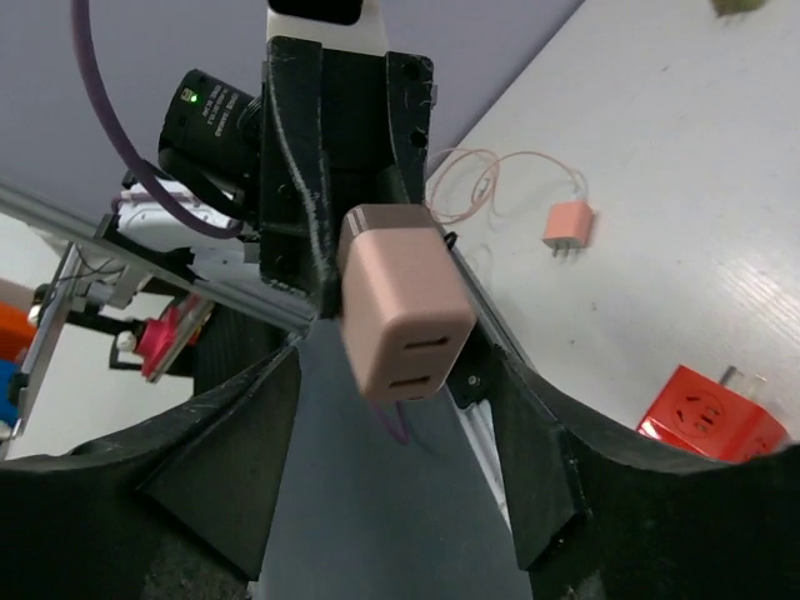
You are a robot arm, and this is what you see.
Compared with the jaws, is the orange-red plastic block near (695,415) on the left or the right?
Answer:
Should be right.
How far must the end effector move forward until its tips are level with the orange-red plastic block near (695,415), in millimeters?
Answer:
Around 66mm to go.
